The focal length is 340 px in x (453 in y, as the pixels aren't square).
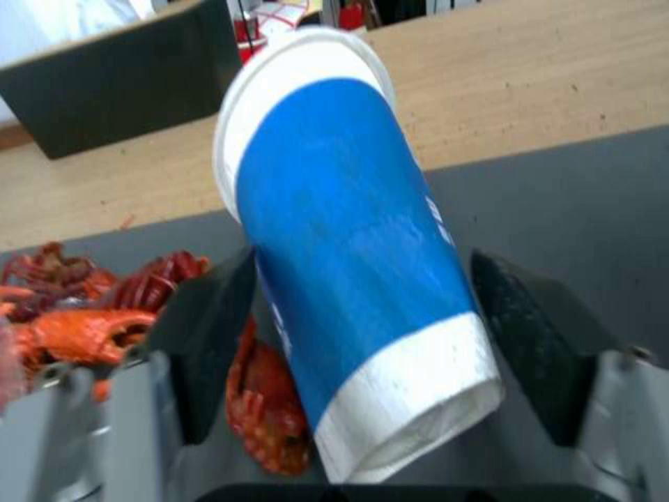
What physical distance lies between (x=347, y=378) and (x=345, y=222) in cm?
3.5

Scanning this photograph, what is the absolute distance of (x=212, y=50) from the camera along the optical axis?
0.346m

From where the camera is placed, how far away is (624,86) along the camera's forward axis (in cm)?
22.5

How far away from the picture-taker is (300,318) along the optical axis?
108 millimetres

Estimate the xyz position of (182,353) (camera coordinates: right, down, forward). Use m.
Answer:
(-0.036, 0.019, 0.080)

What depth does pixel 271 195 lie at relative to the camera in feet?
0.397

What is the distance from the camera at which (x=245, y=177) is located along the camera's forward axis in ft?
0.435

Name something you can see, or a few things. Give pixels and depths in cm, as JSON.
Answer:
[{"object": "cup", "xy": [348, 229], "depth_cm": 10.4}]

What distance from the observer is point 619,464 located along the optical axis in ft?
0.242

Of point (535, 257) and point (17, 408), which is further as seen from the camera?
point (535, 257)

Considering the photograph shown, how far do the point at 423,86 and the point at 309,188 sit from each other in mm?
215

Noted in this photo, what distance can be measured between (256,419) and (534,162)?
7.46 inches

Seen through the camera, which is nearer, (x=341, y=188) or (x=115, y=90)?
(x=341, y=188)

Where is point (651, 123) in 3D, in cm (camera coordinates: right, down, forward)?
(18.9, -5.6, 19.8)

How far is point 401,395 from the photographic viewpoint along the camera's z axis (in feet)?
0.283

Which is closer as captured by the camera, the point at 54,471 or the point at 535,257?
the point at 54,471

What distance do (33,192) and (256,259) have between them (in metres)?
0.352

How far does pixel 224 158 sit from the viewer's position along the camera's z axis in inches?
5.79
